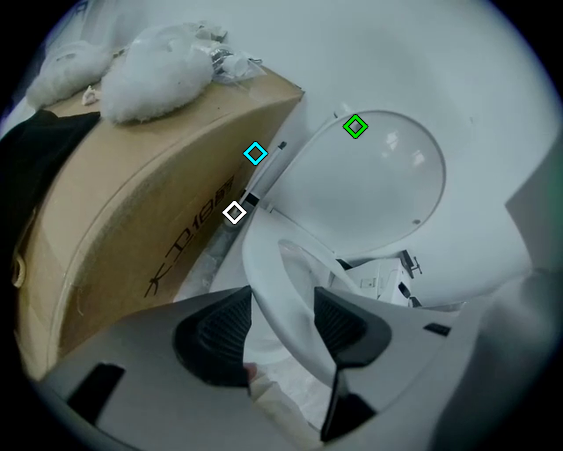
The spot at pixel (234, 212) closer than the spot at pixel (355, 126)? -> nope
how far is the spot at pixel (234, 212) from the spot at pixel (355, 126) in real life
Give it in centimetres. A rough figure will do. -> The spot at pixel (355, 126) and the spot at pixel (234, 212) sit about 65cm from each other.
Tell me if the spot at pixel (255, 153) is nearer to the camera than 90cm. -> yep
